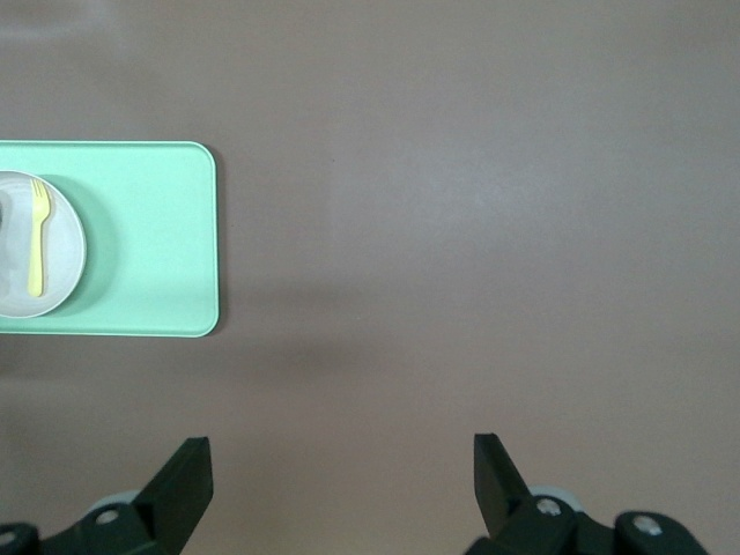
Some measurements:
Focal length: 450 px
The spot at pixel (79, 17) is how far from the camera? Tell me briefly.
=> The depth is 58.8cm.
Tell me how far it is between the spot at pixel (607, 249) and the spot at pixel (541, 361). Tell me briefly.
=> Looks like 17.5cm.
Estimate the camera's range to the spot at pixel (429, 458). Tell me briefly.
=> Roughly 63.6cm.
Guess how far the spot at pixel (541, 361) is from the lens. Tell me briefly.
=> Approximately 61.4cm.
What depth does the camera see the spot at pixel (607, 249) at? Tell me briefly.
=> Around 59.5cm.
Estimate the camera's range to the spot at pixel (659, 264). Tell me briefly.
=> It's about 59.4cm away.
